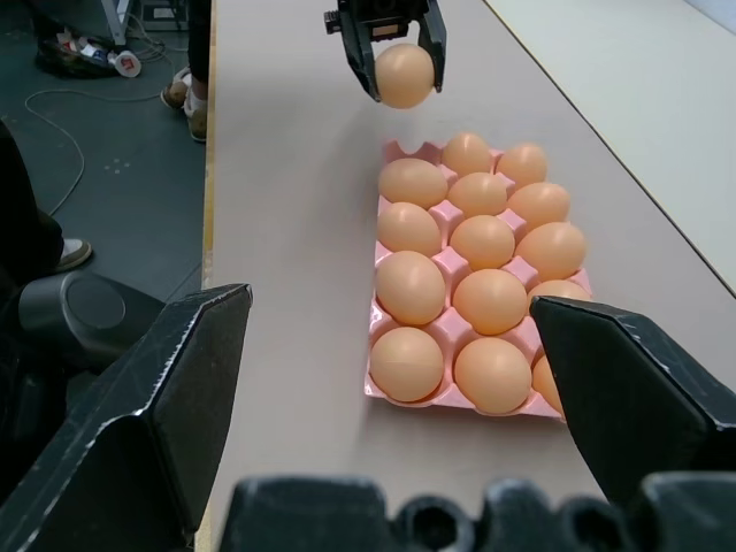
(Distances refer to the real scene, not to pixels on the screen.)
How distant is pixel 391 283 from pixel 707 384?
0.195 meters

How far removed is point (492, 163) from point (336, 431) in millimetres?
249

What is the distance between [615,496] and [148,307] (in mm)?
461

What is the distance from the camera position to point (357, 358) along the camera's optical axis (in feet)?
0.884

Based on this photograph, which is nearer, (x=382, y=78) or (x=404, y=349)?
(x=404, y=349)

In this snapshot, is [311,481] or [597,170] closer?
[311,481]

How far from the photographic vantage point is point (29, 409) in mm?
311

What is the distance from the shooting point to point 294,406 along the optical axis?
0.245 m

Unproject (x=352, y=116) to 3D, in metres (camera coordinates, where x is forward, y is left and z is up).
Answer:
(0.435, 0.010, 0.149)

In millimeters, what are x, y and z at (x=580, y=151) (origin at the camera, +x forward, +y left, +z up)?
(435, -210, 116)

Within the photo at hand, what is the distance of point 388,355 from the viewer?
0.748ft

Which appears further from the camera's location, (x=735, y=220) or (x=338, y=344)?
(x=735, y=220)

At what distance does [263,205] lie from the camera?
0.343m

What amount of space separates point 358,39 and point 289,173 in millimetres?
114

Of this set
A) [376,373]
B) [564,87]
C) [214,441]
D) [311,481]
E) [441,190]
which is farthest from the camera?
[564,87]

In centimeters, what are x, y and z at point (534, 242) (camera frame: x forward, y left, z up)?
(29.6, -11.2, 1.9)

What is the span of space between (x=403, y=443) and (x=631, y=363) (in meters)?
0.186

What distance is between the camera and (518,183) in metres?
0.352

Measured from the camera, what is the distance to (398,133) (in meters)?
0.422

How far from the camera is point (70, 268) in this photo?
117.1 cm

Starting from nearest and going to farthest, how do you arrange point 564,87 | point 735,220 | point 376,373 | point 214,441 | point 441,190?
point 214,441, point 376,373, point 441,190, point 735,220, point 564,87

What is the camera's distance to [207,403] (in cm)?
7.3
